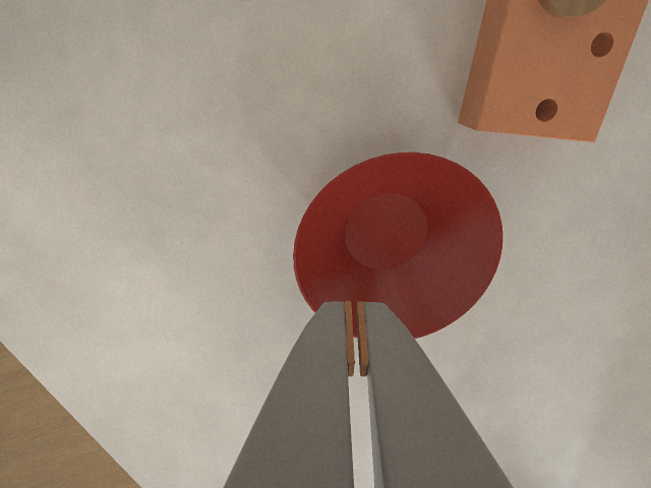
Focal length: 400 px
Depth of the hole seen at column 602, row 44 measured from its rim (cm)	0.7
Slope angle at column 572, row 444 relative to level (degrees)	0
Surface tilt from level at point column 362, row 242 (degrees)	0
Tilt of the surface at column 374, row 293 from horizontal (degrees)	47
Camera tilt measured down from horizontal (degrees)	65
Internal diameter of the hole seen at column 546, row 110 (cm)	0.9
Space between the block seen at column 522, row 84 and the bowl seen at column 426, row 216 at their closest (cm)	1.8
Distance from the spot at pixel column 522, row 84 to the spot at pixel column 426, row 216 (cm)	6.6
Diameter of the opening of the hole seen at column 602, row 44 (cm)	0.8
